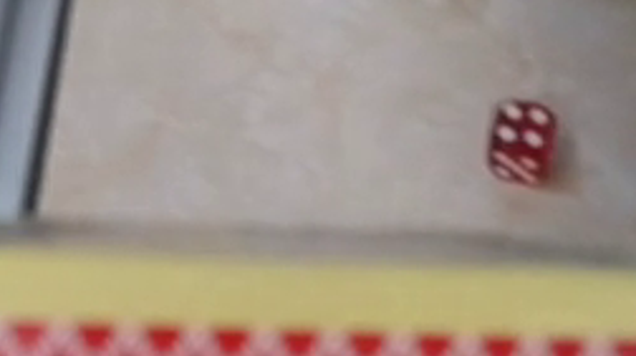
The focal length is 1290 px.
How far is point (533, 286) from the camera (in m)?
0.07
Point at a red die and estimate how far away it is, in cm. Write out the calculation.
Location: (523, 140)
Edge pixels: (517, 183), (529, 101)
Size in pixels = sqrt((529 - 517)^2 + (183 - 101)^2) = 83 px
Actual size: about 2.2 cm
Depth = focal length * actual size / size in pixels = 1290 * 2.2 / 83 = 34.2 cm
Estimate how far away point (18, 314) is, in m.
0.07
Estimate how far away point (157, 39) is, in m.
0.38
